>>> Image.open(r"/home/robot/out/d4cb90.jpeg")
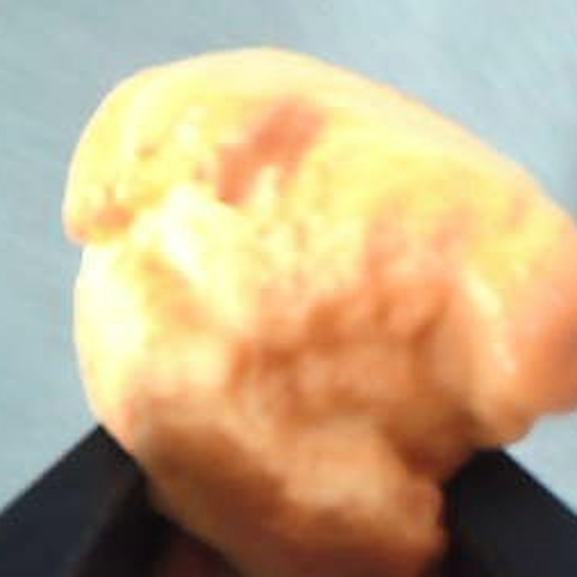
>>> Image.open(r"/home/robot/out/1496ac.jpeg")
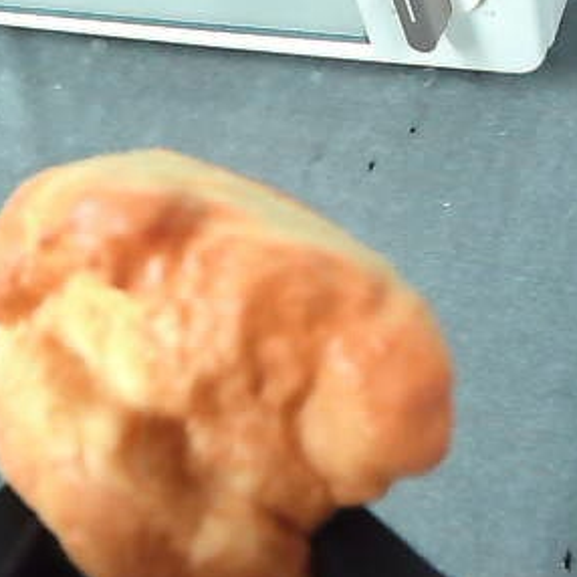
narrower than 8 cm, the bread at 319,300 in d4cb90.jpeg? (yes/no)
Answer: yes
